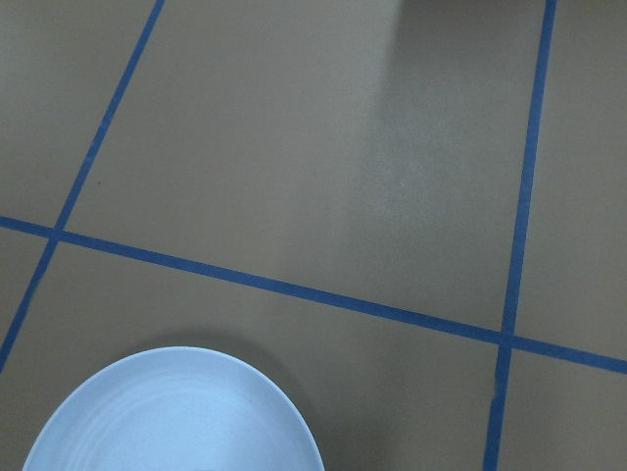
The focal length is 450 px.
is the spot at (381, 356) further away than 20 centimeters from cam yes
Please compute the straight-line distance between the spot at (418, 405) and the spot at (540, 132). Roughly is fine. ~26 centimeters
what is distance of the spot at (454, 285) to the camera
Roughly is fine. That's 37 centimeters.
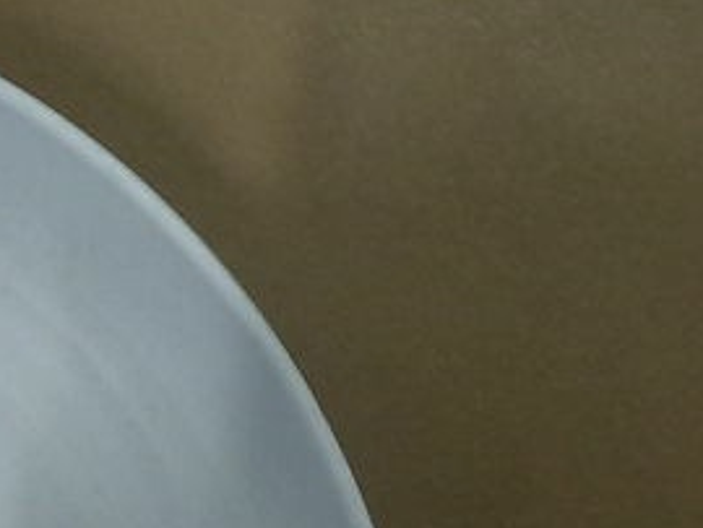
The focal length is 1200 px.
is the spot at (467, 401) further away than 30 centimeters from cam no
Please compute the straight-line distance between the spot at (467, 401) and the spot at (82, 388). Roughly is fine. ~6 centimeters
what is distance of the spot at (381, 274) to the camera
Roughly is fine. That's 19 centimeters.
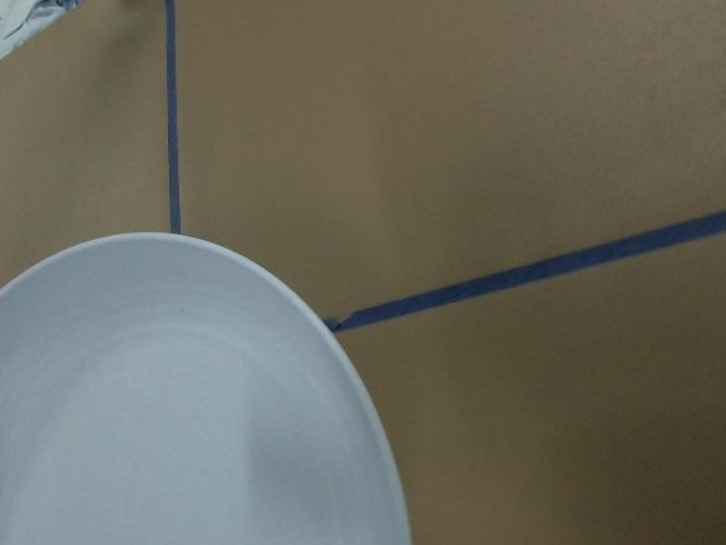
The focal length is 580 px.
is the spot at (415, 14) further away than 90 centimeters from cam no
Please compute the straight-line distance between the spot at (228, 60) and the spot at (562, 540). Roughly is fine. ~40 centimeters
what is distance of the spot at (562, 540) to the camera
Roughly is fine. That's 27 centimeters.
